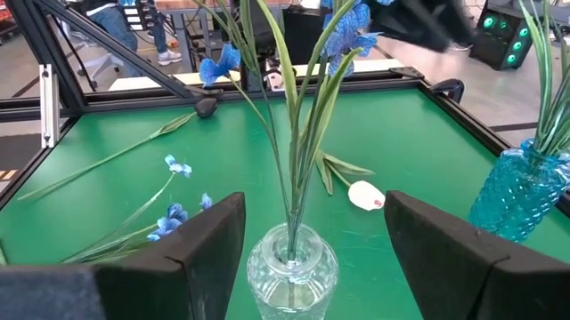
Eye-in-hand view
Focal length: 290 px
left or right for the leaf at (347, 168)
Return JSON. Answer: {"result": "right"}
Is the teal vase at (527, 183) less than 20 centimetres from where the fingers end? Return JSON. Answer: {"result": false}
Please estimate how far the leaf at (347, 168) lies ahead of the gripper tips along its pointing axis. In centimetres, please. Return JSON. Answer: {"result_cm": 29.4}
